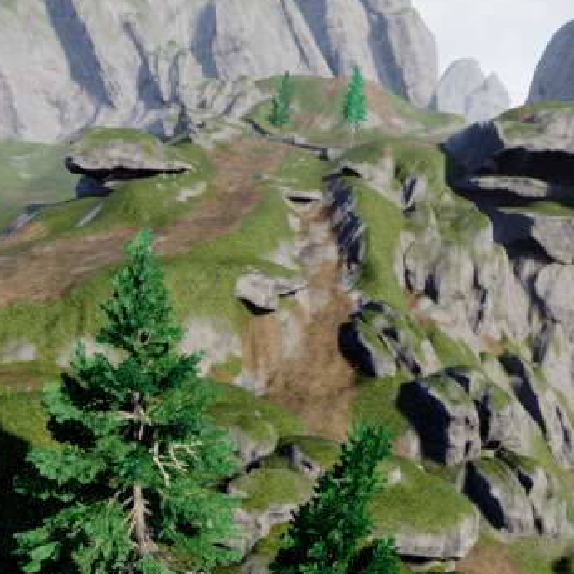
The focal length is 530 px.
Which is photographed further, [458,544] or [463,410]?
[463,410]

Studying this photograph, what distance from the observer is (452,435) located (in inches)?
1306

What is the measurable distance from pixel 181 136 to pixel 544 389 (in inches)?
2395

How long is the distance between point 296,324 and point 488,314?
82.0 ft

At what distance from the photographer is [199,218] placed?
2097 inches

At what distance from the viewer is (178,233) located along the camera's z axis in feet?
163

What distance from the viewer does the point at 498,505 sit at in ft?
99.9

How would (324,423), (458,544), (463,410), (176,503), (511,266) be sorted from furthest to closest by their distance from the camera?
1. (511,266)
2. (324,423)
3. (463,410)
4. (458,544)
5. (176,503)

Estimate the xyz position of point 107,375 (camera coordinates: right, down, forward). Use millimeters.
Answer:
(-4080, 2136, 12987)

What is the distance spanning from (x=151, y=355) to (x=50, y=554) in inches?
229

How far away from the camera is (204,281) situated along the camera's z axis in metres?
41.0

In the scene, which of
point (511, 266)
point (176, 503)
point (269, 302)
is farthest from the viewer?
point (511, 266)

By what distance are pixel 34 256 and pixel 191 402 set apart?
35394 mm

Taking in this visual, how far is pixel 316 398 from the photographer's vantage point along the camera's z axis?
38.2 m

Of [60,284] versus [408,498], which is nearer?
[408,498]

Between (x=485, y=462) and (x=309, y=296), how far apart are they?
21.1 meters

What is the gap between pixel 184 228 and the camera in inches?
1989

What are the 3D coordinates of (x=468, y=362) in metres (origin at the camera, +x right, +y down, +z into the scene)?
(18.28, 7.57, 50.84)

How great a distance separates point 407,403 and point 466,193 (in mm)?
41670

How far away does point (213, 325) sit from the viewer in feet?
133

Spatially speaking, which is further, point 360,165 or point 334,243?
point 360,165

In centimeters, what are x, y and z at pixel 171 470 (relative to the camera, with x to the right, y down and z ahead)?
(-321, 524, 1521)

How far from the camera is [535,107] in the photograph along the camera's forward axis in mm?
73978
